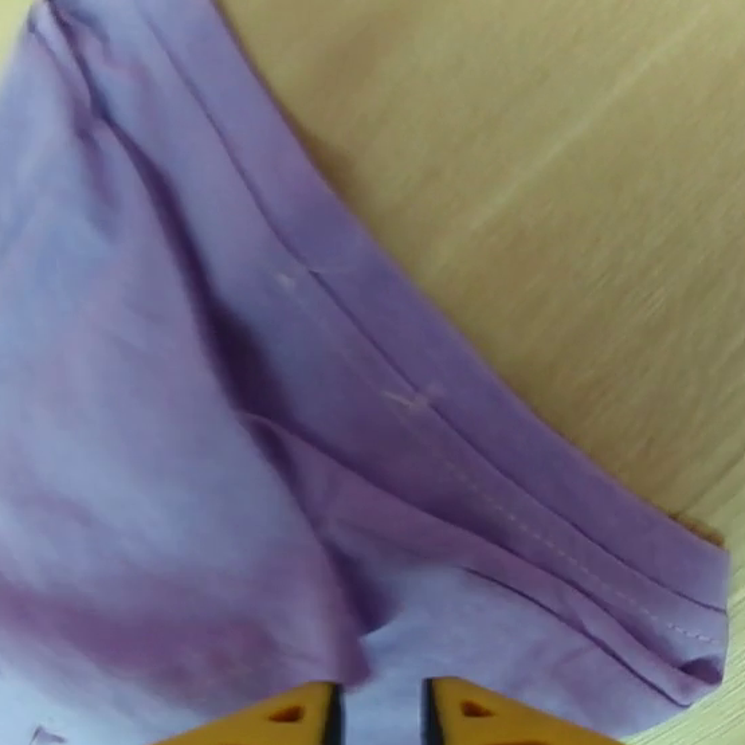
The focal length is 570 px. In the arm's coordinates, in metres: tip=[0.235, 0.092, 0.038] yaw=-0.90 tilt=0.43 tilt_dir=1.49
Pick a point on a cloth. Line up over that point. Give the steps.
Cloth: at (155, 443)
Spot straight below the gripper: (429, 624)
Offset right in the image ≈ -0.063 m
Offset up in the image ≈ 0.037 m
Image right, in the arm's axes = (cos(yaw), sin(yaw)) = (cos(-0.90), sin(-0.90)) = (0.622, -0.783)
Image up, in the arm's axes = (-sin(yaw), cos(yaw)) = (0.783, 0.622)
Move = offset right · image right + offset up · image up = -0.063 · (0.622, -0.783) + 0.037 · (0.783, 0.622) = (-0.010, 0.072) m
New position = tip + move = (0.235, 0.092) + (-0.010, 0.072) = (0.225, 0.164) m
Length of the move = √((-0.010)² + 0.072²) = 0.073 m
Lined up before moving (within 0.02 m)? 0.073 ≥ 0.02, so no
